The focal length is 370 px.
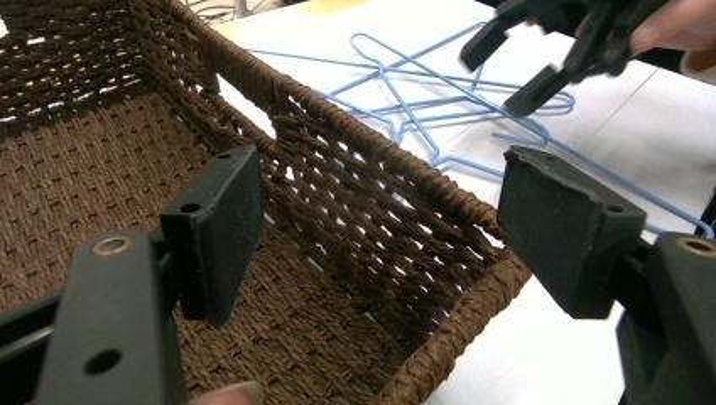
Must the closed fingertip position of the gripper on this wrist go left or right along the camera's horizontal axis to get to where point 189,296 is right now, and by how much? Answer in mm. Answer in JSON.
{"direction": "left", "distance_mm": 41}

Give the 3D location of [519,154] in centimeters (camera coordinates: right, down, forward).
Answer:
(4.5, -1.4, 10.2)

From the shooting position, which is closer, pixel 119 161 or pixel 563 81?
pixel 563 81

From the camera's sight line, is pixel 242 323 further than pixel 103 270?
Yes

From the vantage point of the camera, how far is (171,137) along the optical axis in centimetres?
31.6

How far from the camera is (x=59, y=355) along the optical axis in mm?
49

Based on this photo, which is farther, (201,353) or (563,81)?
(563,81)

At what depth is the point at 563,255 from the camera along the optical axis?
8.3cm

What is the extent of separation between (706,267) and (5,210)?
357 mm

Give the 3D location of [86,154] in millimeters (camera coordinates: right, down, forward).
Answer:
(-218, -39, 293)

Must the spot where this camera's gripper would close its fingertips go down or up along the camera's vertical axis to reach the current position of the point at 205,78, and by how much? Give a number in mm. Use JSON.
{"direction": "up", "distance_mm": 83}

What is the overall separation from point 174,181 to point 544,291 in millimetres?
280

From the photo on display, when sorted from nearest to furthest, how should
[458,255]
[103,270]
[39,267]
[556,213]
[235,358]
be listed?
[103,270] < [556,213] < [458,255] < [235,358] < [39,267]

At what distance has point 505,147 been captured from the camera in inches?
13.81

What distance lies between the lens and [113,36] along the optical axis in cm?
32.4

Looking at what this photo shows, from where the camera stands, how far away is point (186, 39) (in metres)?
0.25

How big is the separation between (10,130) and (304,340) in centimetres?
30.7

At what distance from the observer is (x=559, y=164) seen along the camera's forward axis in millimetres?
95

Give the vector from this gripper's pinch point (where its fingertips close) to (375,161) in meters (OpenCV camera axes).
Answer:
(0.003, -0.013, 0.051)

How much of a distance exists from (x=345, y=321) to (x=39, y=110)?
0.32m

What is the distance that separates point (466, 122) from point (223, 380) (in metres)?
0.31

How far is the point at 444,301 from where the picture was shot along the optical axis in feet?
0.53

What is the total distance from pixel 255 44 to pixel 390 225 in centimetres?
37.4

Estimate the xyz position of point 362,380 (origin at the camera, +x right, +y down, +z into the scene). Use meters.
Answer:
(0.002, 0.095, 0.195)

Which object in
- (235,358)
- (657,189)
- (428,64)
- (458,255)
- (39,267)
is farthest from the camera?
(428,64)

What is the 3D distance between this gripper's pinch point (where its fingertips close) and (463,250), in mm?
54

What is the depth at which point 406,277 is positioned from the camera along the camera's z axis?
0.577 ft
